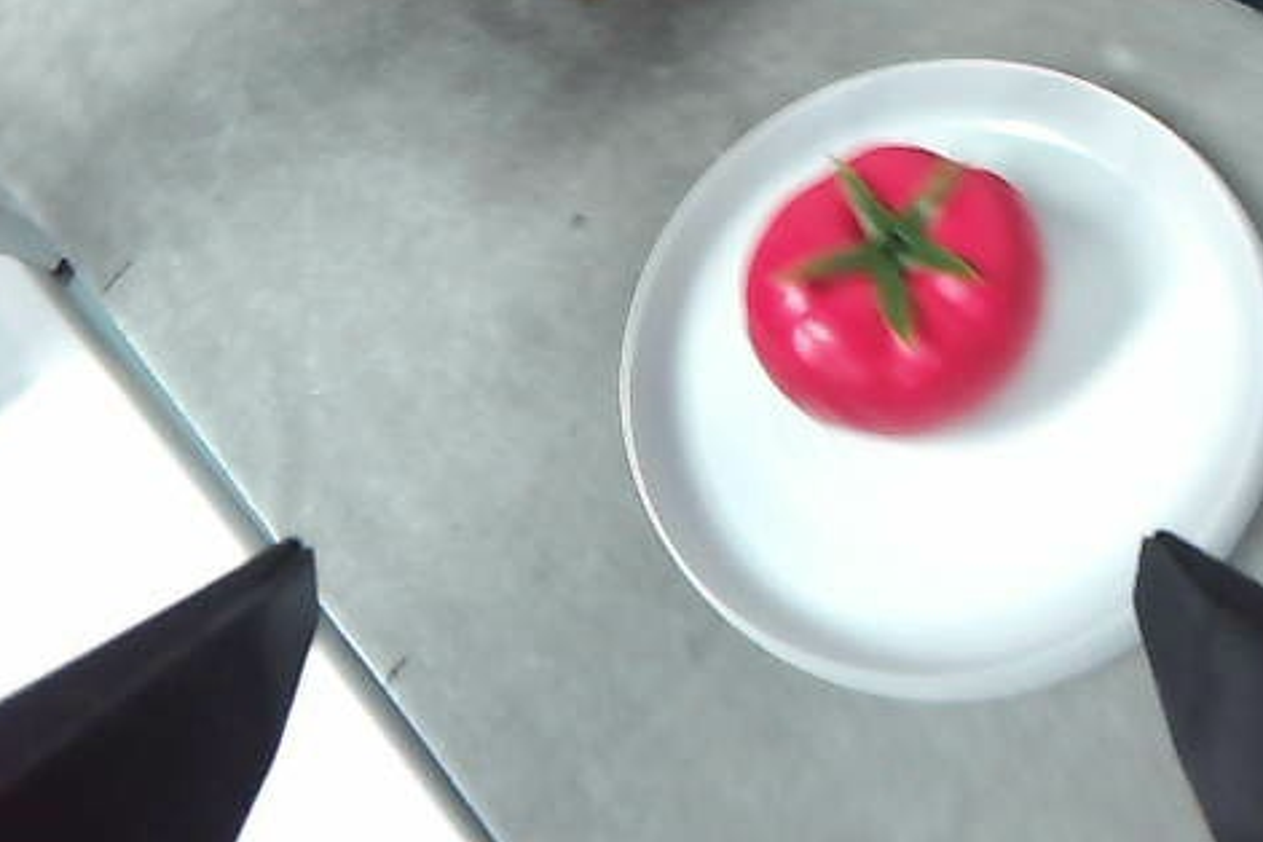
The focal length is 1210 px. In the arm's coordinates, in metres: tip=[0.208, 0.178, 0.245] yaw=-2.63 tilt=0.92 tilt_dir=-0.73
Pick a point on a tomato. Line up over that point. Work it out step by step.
Tomato: pixel (899, 272)
Going straight down, the gripper lands at: (1066, 777)
Gap right in the image: about -0.017 m
Gap up in the image: about 0.111 m
Image right, in the arm's axes = (cos(yaw), sin(yaw)) = (cos(-2.63), sin(-2.63)) = (-0.872, -0.490)
Image up, in the arm's axes = (-sin(yaw), cos(yaw)) = (0.490, -0.872)
Move = gap right * image right + gap up * image up = -0.017 * (-0.872, -0.490) + 0.111 * (0.490, -0.872) = (0.069, -0.088) m
Target = tip + move = (0.208, 0.178) + (0.069, -0.088) = (0.277, 0.090) m
Distance to move = sqrt(0.069^2 + (-0.088)^2) = 0.112 m
Already lined up (within 0.02 m)? 0.112 >= 0.02, so no
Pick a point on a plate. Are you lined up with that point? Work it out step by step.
Plate: pixel (953, 561)
Going straight down, the gripper lands at: (1066, 777)
Gap right in the image: about -0.023 m
Gap up in the image: about 0.055 m
Image right, in the arm's axes = (cos(yaw), sin(yaw)) = (cos(-2.63), sin(-2.63)) = (-0.872, -0.490)
Image up, in the arm's axes = (-sin(yaw), cos(yaw)) = (0.490, -0.872)
Move = gap right * image right + gap up * image up = -0.023 * (-0.872, -0.490) + 0.055 * (0.490, -0.872) = (0.047, -0.037) m
Target = tip + move = (0.208, 0.178) + (0.047, -0.037) = (0.255, 0.141) m
Distance to move = sqrt(0.047^2 + (-0.037)^2) = 0.060 m
Lined up (within 0.02 m)? 0.060 >= 0.02, so no
